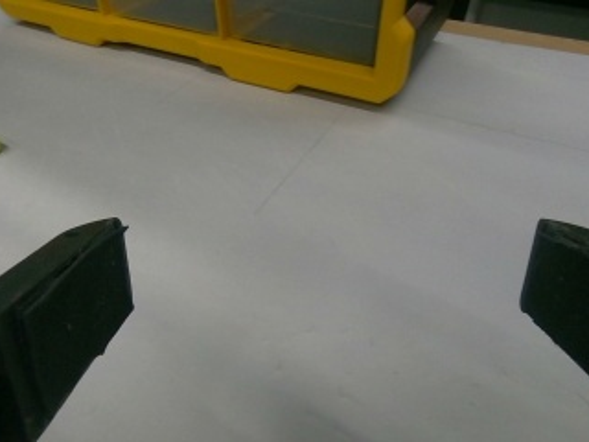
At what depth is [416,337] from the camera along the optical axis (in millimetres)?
153

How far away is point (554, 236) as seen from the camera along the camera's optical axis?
0.081 metres

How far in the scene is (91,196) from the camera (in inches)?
8.31

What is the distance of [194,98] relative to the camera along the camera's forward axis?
0.933 ft

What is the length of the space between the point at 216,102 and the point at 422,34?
146 millimetres

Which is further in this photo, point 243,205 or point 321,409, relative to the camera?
point 243,205

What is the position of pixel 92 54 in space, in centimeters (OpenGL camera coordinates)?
(-17.2, 14.3, -33.9)

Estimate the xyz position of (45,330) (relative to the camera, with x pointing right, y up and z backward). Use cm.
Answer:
(-3.8, -1.7, -6.1)

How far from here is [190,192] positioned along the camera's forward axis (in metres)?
0.213

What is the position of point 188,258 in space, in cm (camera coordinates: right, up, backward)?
(-4.8, -1.7, -18.1)

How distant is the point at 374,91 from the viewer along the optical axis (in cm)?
25.5

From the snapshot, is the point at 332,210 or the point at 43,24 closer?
the point at 332,210

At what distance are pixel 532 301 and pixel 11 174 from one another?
0.842 feet

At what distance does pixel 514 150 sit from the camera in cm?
23.7

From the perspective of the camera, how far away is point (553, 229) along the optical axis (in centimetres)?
8.3

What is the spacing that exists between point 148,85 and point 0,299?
10.79 inches

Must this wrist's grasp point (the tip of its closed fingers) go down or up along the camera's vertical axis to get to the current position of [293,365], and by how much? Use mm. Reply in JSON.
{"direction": "down", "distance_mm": 46}

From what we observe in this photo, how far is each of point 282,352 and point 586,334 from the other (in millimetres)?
99

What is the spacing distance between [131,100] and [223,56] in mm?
73

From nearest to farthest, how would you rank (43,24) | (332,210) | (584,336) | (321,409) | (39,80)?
1. (584,336)
2. (321,409)
3. (332,210)
4. (39,80)
5. (43,24)

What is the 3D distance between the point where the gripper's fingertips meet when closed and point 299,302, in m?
0.059

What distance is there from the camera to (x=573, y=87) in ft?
0.954

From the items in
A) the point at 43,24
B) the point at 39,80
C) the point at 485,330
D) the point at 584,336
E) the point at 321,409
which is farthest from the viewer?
the point at 43,24

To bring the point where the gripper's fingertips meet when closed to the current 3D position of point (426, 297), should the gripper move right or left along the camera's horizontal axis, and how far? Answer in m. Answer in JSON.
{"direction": "right", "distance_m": 0.046}

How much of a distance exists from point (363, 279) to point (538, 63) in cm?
27.2

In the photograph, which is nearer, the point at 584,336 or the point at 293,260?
the point at 584,336

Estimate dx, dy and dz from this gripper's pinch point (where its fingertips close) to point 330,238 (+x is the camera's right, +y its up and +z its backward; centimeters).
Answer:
(0.9, -0.2, -7.7)
